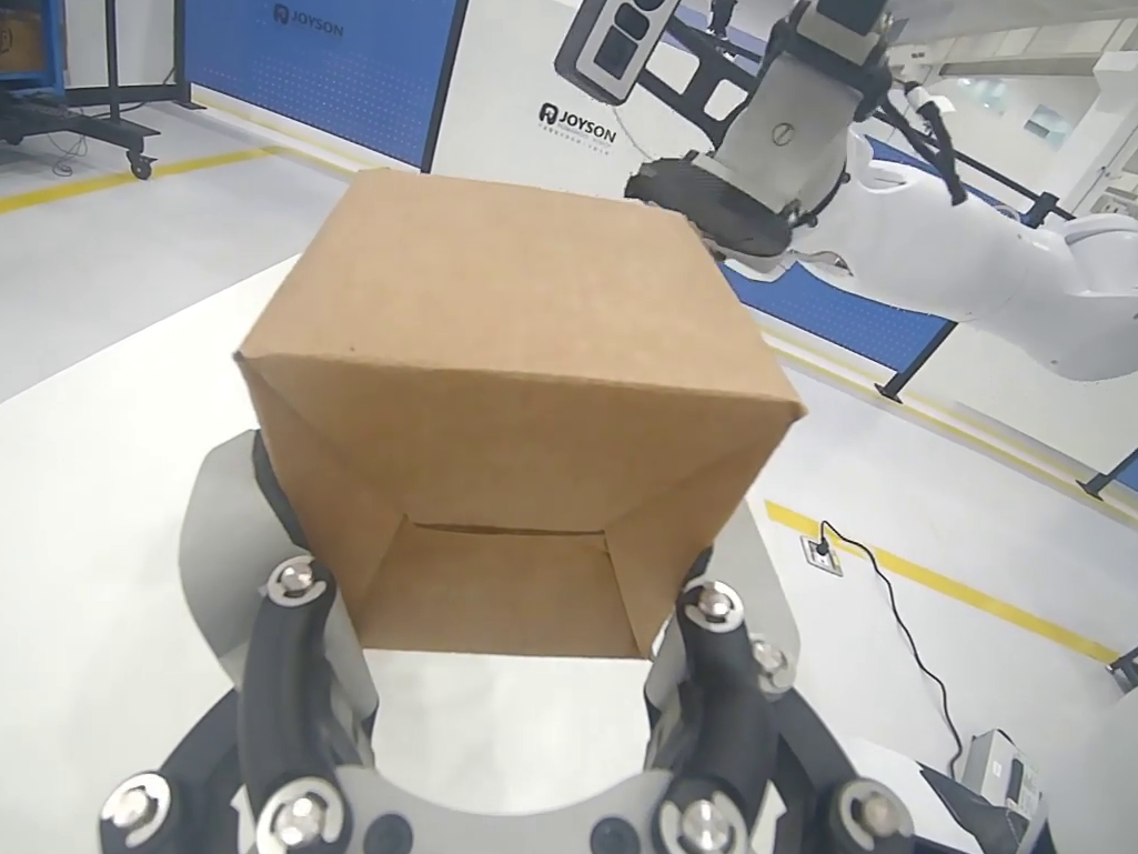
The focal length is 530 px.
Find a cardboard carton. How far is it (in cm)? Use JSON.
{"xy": [519, 403], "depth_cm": 7.6}
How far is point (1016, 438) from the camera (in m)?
3.085
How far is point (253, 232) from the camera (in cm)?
199.4
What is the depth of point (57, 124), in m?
1.842
